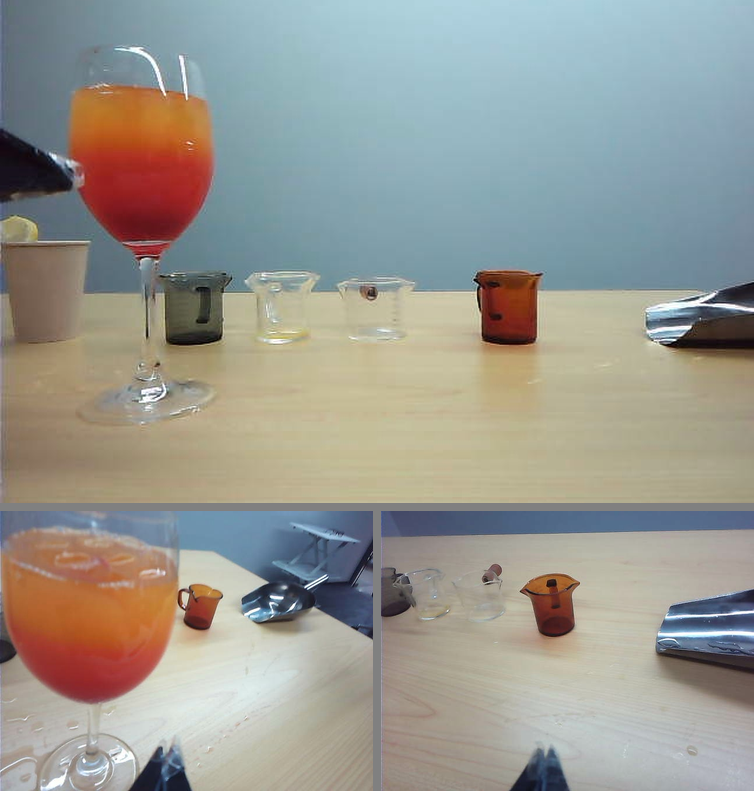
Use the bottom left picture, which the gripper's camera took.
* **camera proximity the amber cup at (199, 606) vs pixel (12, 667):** pixel (12, 667)
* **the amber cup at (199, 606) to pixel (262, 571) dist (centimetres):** 284.8
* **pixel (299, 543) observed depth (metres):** 3.076
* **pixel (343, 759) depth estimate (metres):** 0.288
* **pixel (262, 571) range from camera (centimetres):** 303.0
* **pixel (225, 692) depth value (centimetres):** 33.3
